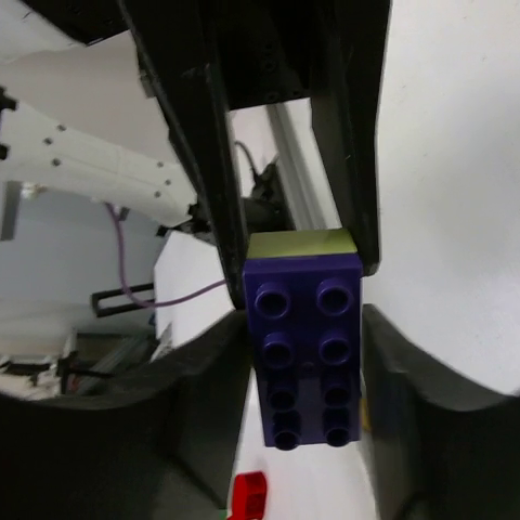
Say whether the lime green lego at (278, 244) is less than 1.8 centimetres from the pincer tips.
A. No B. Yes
A. No
